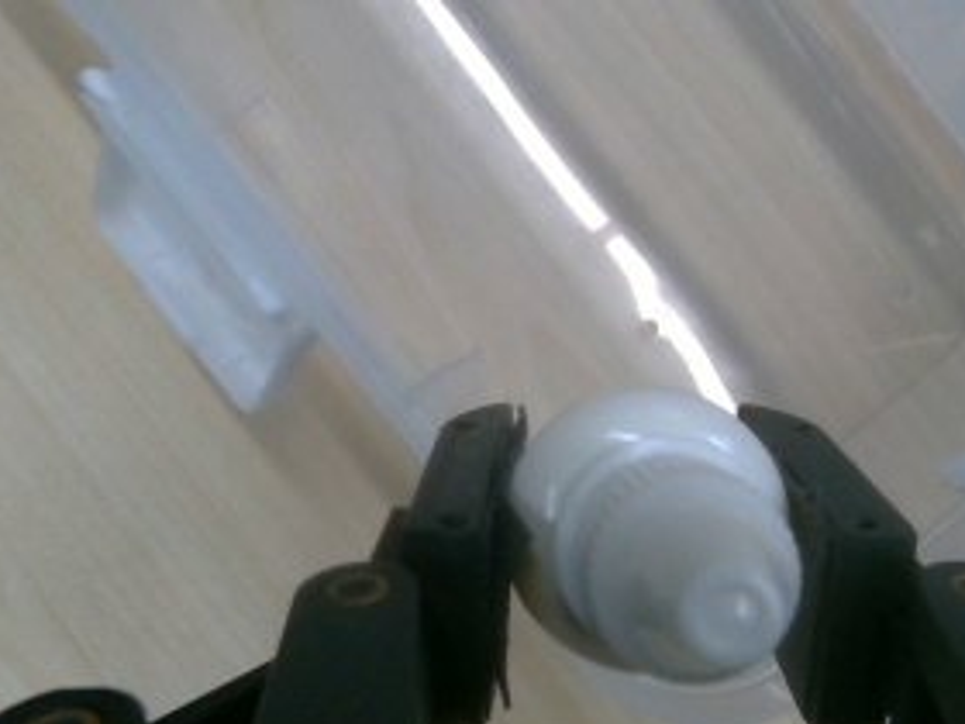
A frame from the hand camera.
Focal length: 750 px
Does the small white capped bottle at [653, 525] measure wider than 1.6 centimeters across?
yes
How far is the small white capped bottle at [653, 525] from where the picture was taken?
about 0.074 meters
